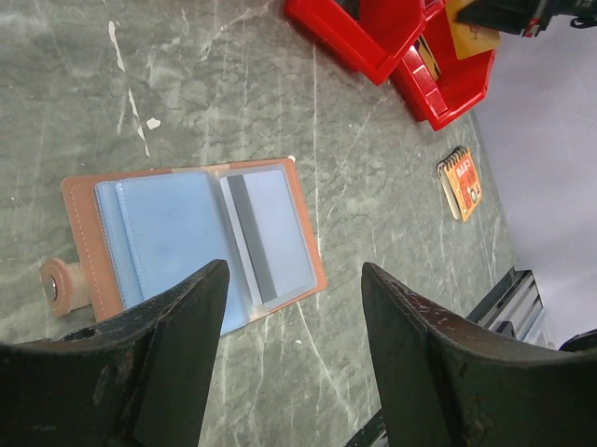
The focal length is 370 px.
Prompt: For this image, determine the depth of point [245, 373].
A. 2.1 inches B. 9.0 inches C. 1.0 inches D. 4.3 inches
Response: B

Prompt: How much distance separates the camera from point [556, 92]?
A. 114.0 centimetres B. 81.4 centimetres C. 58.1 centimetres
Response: C

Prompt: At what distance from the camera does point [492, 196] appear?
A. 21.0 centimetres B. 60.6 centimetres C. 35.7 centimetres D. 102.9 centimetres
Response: B

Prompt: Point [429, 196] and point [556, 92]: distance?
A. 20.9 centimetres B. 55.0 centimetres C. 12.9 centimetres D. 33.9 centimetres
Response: D

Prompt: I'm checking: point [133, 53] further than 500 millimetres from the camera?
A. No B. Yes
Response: A

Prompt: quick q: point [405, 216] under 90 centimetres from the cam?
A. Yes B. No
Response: A

